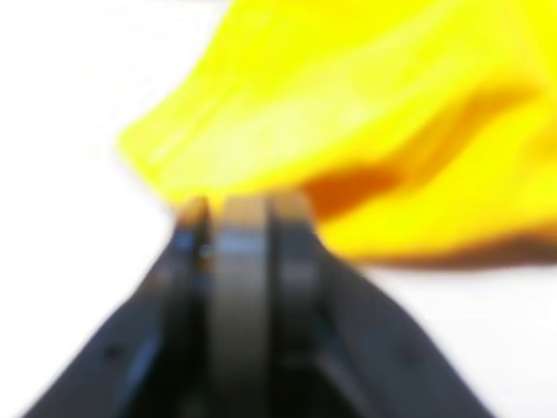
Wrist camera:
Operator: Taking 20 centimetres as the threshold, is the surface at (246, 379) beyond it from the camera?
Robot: Nope
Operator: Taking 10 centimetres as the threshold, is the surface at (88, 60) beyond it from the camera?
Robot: Yep
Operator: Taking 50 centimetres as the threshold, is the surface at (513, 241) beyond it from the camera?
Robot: Nope
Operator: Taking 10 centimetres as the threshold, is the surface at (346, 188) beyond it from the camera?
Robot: Yep
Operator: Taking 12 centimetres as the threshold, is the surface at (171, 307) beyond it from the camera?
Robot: Nope
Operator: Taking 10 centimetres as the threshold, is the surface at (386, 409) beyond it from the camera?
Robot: Nope
